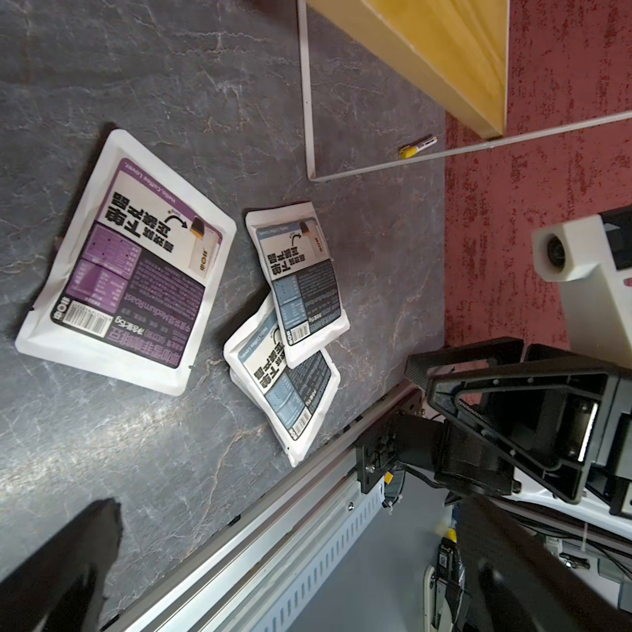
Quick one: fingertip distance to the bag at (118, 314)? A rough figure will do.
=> 148 mm.
